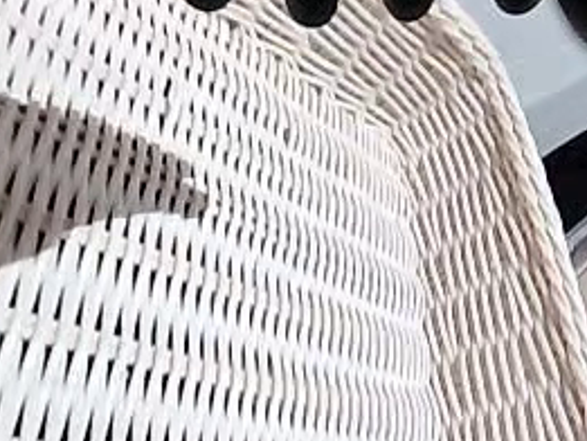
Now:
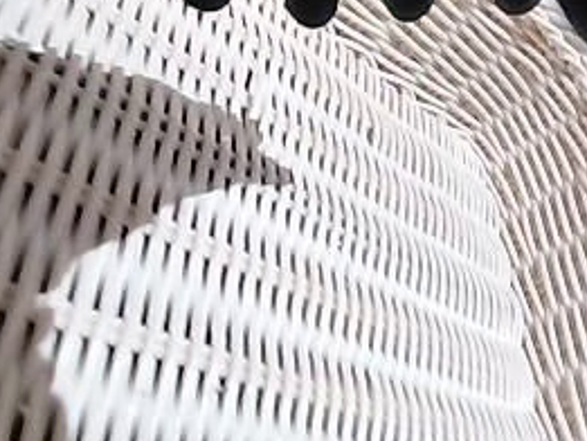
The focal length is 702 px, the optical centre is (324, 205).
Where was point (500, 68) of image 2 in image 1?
[414, 72]
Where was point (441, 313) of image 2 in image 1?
[345, 300]
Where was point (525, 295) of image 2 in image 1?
[428, 282]
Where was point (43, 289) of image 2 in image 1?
out of view
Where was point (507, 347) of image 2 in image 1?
[407, 329]
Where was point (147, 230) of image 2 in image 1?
[60, 233]
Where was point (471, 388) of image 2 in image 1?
[368, 367]
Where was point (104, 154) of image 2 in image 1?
[21, 164]
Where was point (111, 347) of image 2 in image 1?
[23, 340]
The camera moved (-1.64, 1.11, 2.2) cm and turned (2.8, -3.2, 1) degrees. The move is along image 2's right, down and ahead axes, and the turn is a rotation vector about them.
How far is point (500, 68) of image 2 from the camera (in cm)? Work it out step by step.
Same point in image 1: (414, 72)
Lens distortion: small
With the camera's turn undone = (414, 72) rotated by (-2.8, 3.2, -1) degrees = (451, 104)
Parallax in x = 451 - 500 = -49 px
Pixels from centre = 451 - 324 = 127 px
Depth = (focal length * move right - pixels from centre * move ahead) / parallax = (702 * (-1.64) - 127 * 2.2) / (-49) = (-1151.28 - 279.4) / (-49) = -1430.68 / (-49) = 29.2 cm
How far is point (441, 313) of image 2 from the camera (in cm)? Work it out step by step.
Same point in image 1: (345, 300)
Lens distortion: small
With the camera's turn undone = (345, 300) rotated by (-2.8, 3.2, -1) degrees = (387, 335)
Parallax in x = 387 - 441 = -54 px
Pixels from centre = 387 - 324 = 63 px
Depth = (focal length * move right - pixels from centre * move ahead) / parallax = (702 * (-1.64) - 63 * 2.2) / (-54) = (-1151.28 - 138.6) / (-54) = -1289.88 / (-54) = 23.9 cm
